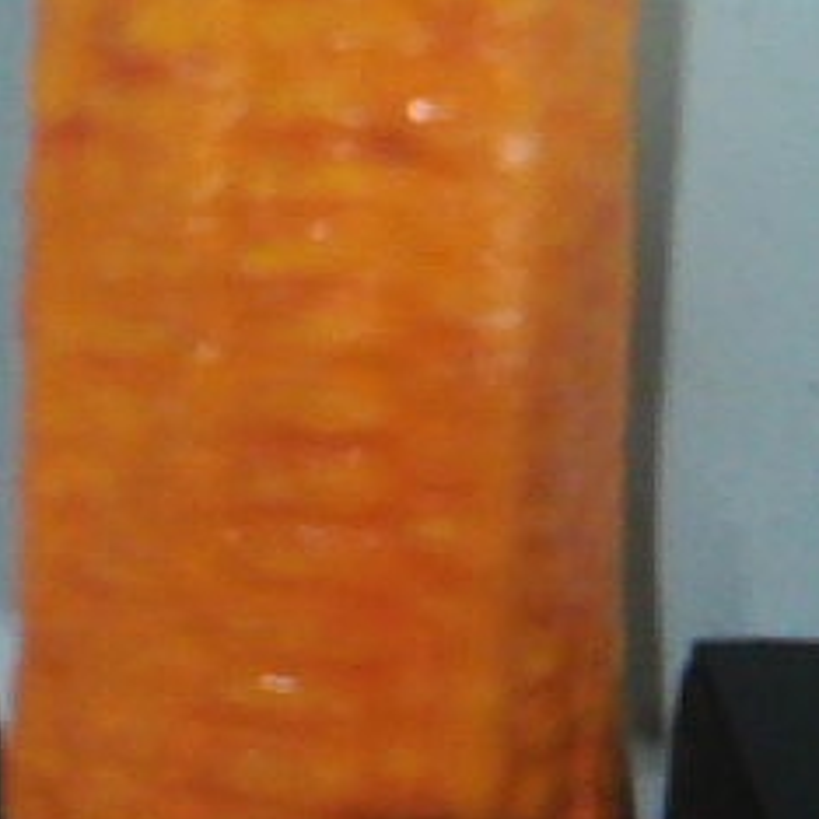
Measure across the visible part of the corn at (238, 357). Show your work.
Actual size: about 3.6 cm
Edge pixels: (26, 357), (628, 357)
Size in pixels = 628 - 26 = 602 px
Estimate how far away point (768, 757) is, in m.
0.097
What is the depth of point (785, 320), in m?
0.125
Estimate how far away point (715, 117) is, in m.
0.124
